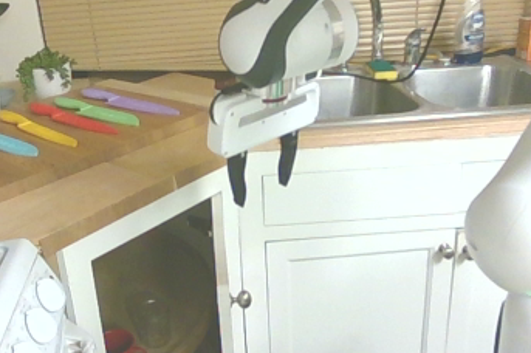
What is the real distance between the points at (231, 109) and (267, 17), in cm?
18.6
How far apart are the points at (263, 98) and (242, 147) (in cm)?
7.5
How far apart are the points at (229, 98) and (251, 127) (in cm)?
5.7
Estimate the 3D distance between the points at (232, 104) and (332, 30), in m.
0.171
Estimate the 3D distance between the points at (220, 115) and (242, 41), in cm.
15.7
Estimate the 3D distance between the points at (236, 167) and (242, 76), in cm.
21.3
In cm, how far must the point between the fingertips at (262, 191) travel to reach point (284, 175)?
4.4
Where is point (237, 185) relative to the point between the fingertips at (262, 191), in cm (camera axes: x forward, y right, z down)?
-4.3, -4.0, -1.1
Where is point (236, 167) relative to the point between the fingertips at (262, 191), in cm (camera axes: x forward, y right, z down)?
-6.2, -4.3, -3.7
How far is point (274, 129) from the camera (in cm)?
89.4
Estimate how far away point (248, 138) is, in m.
0.864
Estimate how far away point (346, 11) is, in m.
0.738
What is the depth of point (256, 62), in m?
0.686
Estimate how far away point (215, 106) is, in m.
0.822
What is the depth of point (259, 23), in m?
0.670
